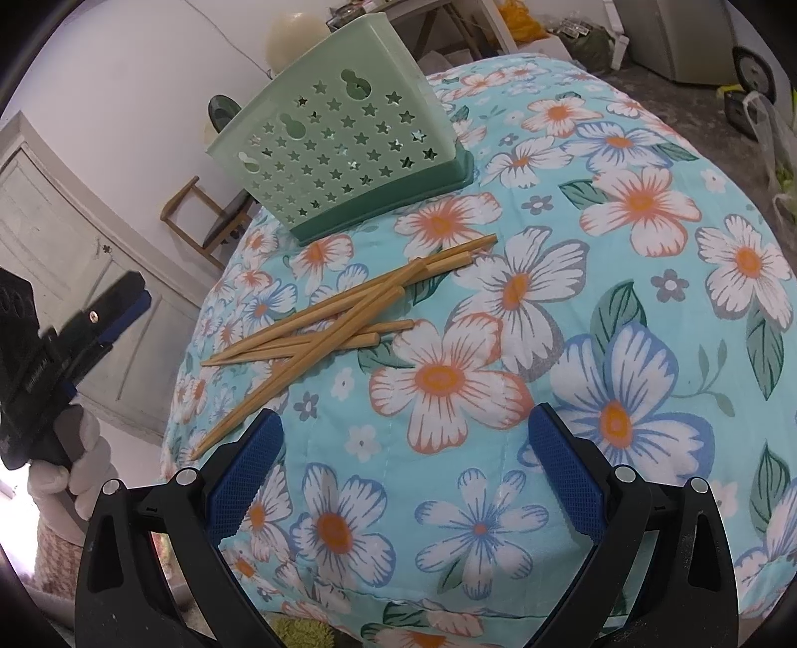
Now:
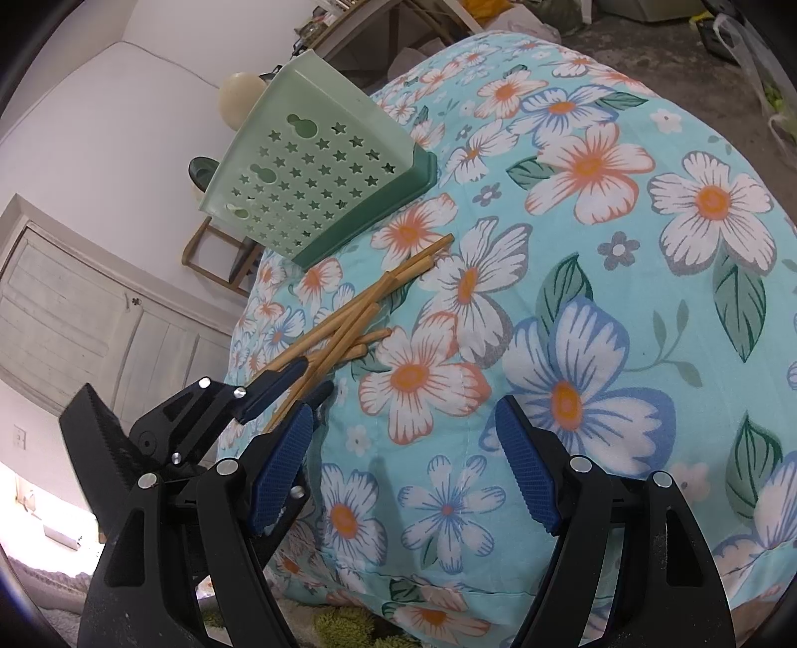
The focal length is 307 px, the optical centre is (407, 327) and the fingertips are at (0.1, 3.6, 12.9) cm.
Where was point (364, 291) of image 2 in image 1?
[383, 275]
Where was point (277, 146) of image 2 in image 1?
[319, 99]
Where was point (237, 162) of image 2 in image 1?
[267, 107]
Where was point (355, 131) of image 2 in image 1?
[408, 106]
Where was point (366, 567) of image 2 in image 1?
[358, 587]
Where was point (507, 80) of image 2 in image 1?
[560, 102]
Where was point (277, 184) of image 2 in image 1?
[303, 142]
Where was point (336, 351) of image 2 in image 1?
[338, 335]
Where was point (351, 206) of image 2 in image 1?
[376, 185]
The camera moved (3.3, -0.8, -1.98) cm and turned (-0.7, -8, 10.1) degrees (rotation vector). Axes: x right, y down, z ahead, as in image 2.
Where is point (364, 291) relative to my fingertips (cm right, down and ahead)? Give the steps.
In image 1: (383, 275)
Lens distortion: small
Corrected for the turn = (383, 275) rotated by (0.7, 8, -10.1) degrees = (417, 273)
Parallax in x = 417 - 364 = 53 px
Pixels from centre = 417 - 407 = 10 px
Depth = (focal length · move right - pixels from centre · move ahead) / parallax = (307 · 3.3 - 10 · (-1.98)) / 53 = (1013.1 - (-19.8)) / 53 = 1032.9 / 53 = 19.5 cm
Right of the camera = (x - centre x) · depth / focal length = (364 - 407) · 19.5 / 307 = -2.7 cm
Down from the camera = (y - centre y) · depth / focal length = (291 - 327) · 19.5 / 307 = -2.3 cm
Offset = (right, down, depth) - fingertips = (-2.7, -2.3, 19.5) - (0.1, 3.6, 12.9) = (-2.8, -5.9, 6.6) cm
Between the fingers? no
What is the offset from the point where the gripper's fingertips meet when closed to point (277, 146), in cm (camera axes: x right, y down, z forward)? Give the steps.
In image 1: (319, 99)
Lens distortion: large, but it has little effect on this depth
Corrected for the turn = (319, 99) rotated by (0.7, 8, -10.1) degrees = (326, 117)
Parallax in x = 326 - 277 = 49 px
Pixels from centre = 326 - 407 = -81 px
Depth = (focal length · move right - pixels from centre · move ahead) / parallax = (307 · 3.3 - (-81) · (-1.98)) / 49 = (1013.1 - 160.38) / 49 = 852.72 / 49 = 17.4 cm
Right of the camera ≈ -9.2 cm
Down from the camera ≈ -12.8 cm
Offset = (right, down, depth) - fingertips = (-9.2, -12.8, 17.4) - (0.1, 3.6, 12.9) = (-9.3, -16.4, 4.5) cm
Between the fingers? no
